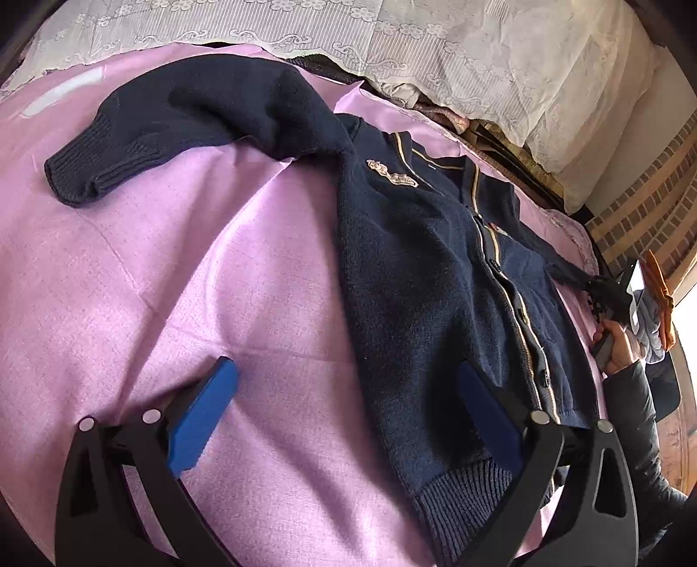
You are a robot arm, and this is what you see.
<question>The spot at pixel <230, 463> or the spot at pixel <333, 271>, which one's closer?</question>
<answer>spot at pixel <230, 463></answer>
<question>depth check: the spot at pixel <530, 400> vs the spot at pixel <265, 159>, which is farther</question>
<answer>spot at pixel <265, 159></answer>
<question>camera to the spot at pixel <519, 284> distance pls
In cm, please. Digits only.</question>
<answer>24.1</answer>
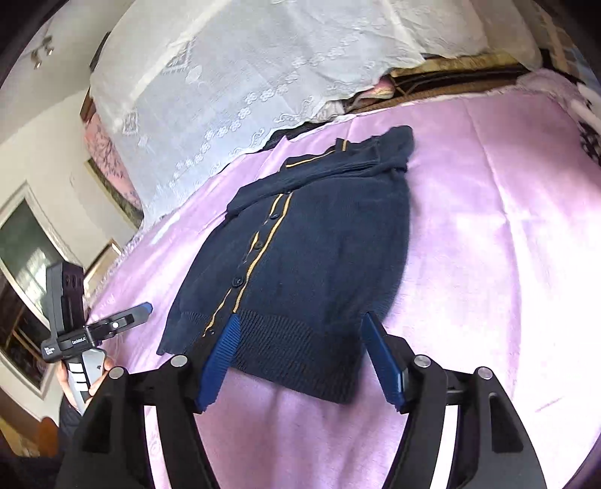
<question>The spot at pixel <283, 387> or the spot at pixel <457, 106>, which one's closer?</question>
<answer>spot at pixel <283, 387></answer>
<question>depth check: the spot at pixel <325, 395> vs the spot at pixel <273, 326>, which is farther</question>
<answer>spot at pixel <273, 326></answer>
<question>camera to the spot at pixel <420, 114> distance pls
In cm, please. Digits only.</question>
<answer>34.0</answer>
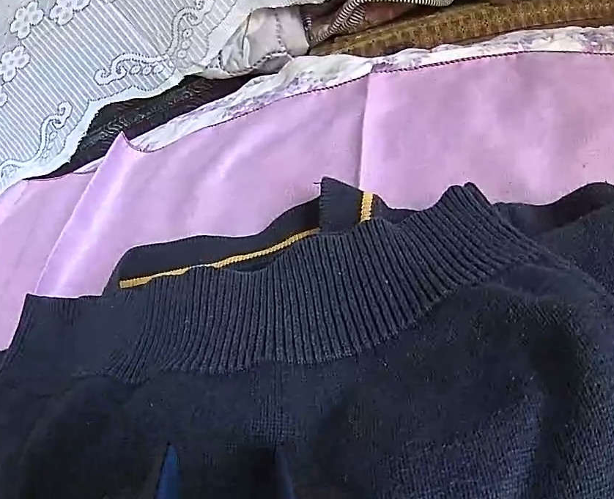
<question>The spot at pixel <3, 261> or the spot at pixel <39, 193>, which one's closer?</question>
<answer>spot at pixel <3, 261></answer>
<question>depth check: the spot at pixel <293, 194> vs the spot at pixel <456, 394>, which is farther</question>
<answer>spot at pixel <293, 194></answer>
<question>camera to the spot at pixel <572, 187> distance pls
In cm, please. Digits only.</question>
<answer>17.6</answer>
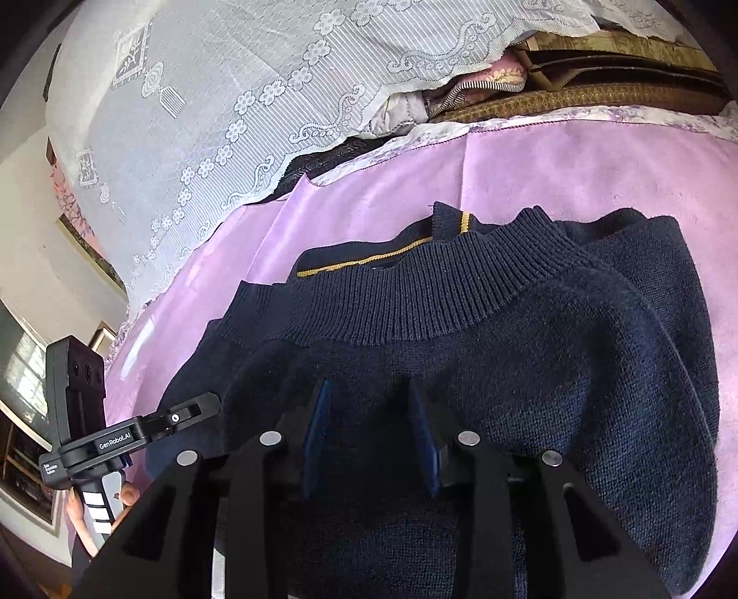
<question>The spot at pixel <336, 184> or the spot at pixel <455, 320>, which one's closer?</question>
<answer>spot at pixel <455, 320></answer>
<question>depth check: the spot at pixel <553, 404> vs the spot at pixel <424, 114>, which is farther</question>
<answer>spot at pixel <424, 114></answer>
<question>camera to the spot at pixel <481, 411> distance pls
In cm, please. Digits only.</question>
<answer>9.6</answer>
